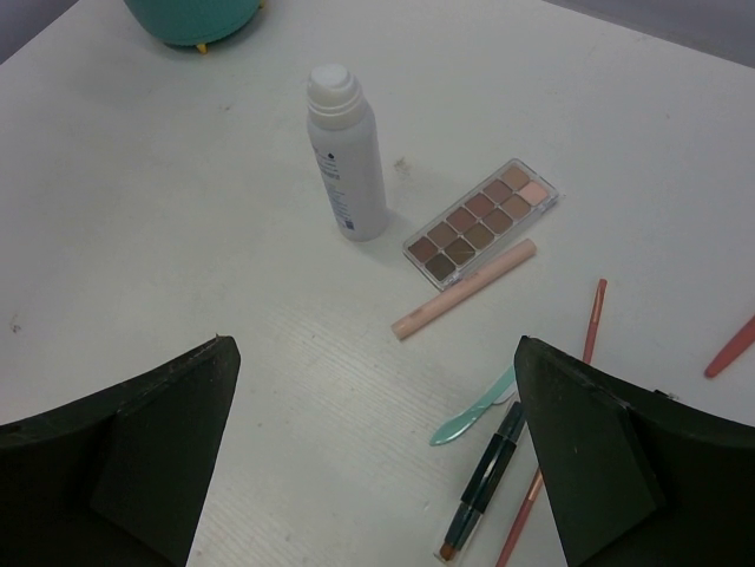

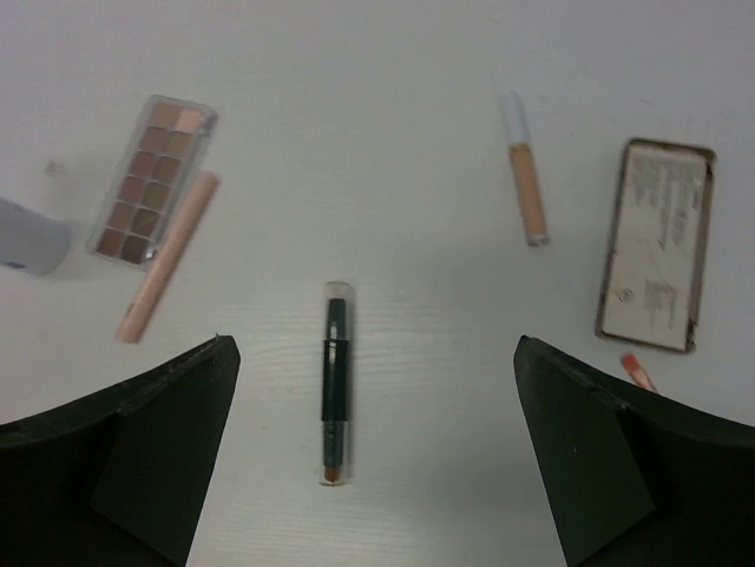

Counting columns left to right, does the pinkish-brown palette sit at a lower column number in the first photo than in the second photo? no
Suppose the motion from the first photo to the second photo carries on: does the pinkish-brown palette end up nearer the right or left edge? left
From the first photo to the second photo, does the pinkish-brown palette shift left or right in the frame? left
